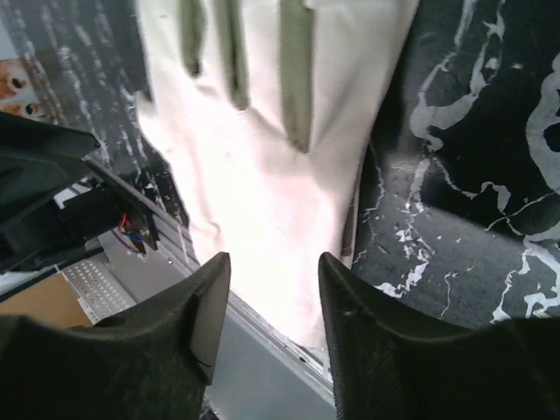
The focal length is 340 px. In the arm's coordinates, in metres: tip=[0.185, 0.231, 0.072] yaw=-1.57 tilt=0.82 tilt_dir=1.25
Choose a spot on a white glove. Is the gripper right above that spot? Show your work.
White glove: at (265, 187)
Spot straight below the gripper: (329, 222)
Offset right in the picture ~ -0.039 m
Offset up in the picture ~ 0.006 m
Picture right, in the arm's axes = (cos(yaw), sin(yaw)) = (cos(-1.57), sin(-1.57)) = (0.001, -1.000)
Picture up, in the arm's axes = (-sin(yaw), cos(yaw)) = (1.000, 0.001)
Move = offset right * picture right + offset up * picture up = -0.039 * (0.001, -1.000) + 0.006 * (1.000, 0.001) = (0.006, 0.039) m
Goal = tip + move = (0.185, 0.231) + (0.006, 0.039) = (0.191, 0.270) m
Distance to move = sqrt(0.006**2 + 0.039**2) = 0.039 m
Lined up (within 0.02 m)? 0.039 >= 0.02, so no
